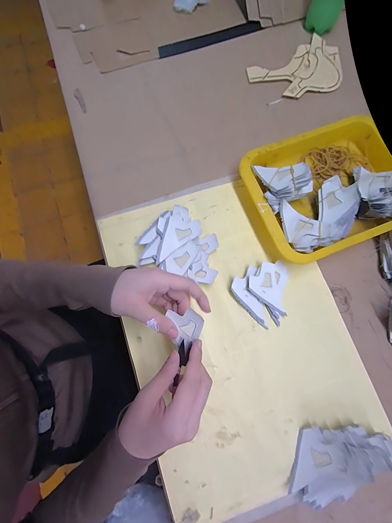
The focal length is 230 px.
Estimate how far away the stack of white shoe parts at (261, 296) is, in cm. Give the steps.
Opposite edges: (264, 261), (264, 328)
Real size: about 10.2 cm
Size in pixels = 328 - 261 = 67 px
Distance = focal length * real size / size in pixels = 230 * 10.2 / 67 = 35.0 cm
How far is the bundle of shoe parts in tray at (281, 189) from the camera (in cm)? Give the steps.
Opposite edges: (253, 165), (275, 214)
Real size: about 8.5 cm
Size in pixels = sqrt((275 - 253)^2 + (214 - 165)^2) = 54 px
Distance = focal length * real size / size in pixels = 230 * 8.5 / 54 = 36.2 cm
